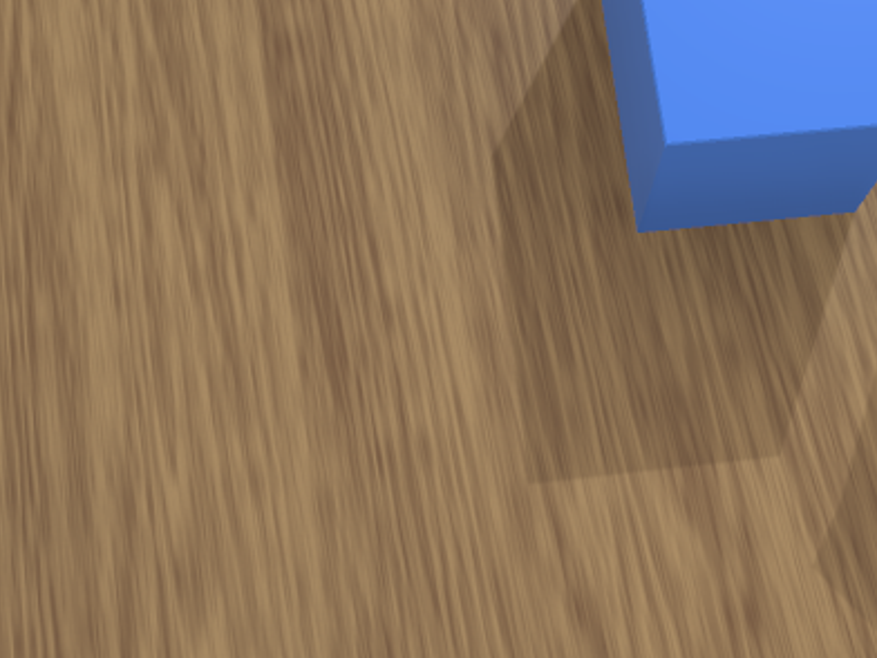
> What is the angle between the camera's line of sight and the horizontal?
about 73 degrees
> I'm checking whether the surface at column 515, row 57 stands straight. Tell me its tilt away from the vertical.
about 90 degrees
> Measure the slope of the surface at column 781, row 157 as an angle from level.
about 90 degrees
